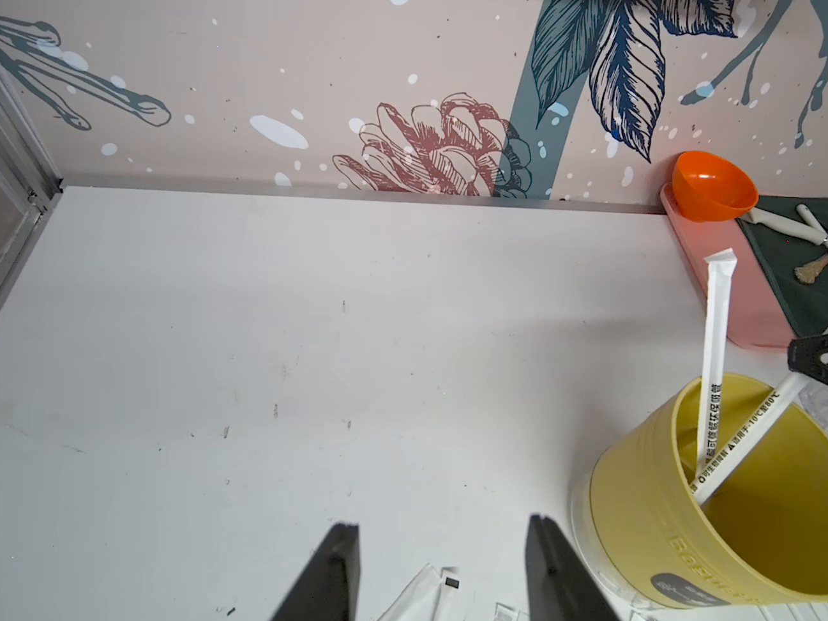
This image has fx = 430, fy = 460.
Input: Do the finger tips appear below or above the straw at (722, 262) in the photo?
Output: In the photo, the finger tips are below the straw at (722, 262).
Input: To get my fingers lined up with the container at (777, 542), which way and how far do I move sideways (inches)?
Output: Just about 8.5 inches to the right.
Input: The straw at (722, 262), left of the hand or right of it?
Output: Pretty sure it's right.
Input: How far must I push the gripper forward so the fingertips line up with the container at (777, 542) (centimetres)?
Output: The container at (777, 542): 11.7 centimetres.
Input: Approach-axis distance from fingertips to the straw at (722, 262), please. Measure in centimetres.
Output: About 15.3 centimetres along the axis.
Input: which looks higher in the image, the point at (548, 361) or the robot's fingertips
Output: In the image, the point at (548, 361) appears higher than the robot's fingertips.
